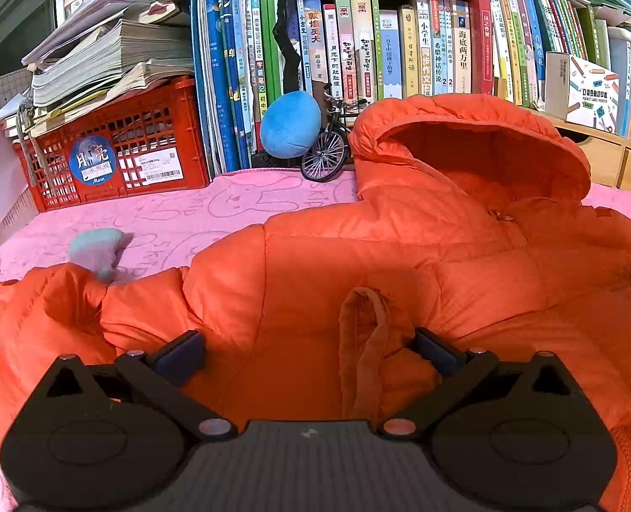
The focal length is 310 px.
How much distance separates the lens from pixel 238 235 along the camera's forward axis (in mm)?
184

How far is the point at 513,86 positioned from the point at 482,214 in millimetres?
307

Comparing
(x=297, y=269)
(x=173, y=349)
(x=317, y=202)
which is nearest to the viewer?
(x=173, y=349)

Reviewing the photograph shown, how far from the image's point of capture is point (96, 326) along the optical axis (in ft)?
0.45

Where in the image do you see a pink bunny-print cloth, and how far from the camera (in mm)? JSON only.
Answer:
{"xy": [191, 214], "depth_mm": 303}

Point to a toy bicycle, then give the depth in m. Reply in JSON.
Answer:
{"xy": [329, 148], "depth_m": 0.335}

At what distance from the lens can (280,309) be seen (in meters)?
0.15

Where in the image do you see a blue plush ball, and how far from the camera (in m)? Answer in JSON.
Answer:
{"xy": [291, 123], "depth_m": 0.305}

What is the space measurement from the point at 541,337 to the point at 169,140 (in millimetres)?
397

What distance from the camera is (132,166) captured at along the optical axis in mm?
353

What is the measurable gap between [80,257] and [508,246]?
33.4 cm

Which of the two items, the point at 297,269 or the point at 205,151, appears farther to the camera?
the point at 205,151

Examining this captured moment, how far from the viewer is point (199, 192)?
34.6cm

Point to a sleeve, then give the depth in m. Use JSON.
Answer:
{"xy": [49, 315], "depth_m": 0.113}

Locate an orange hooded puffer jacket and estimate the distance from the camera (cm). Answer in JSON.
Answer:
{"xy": [394, 256], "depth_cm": 15.9}

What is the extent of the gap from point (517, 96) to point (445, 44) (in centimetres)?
14.0

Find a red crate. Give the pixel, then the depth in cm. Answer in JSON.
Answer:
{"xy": [120, 164], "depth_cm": 35.3}

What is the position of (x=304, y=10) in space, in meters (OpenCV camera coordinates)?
(-0.011, -0.283, 0.280)

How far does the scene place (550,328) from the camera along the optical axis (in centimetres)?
11.7

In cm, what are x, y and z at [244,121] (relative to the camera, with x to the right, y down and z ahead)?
(-8.2, -15.8, 33.8)

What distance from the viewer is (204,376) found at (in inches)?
4.82

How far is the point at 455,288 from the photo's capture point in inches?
5.61

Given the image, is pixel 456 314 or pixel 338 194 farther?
pixel 338 194
